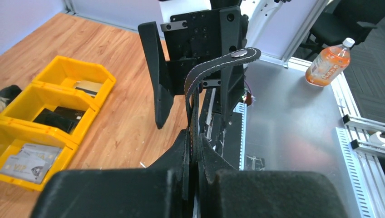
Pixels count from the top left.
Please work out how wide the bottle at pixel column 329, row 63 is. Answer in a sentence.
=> In reality, the bottle at pixel column 329, row 63 is 10.7 cm wide.
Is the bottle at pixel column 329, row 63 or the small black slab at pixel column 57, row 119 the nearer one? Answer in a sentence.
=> For the bottle at pixel column 329, row 63 versus the small black slab at pixel column 57, row 119, closer to the camera is the small black slab.
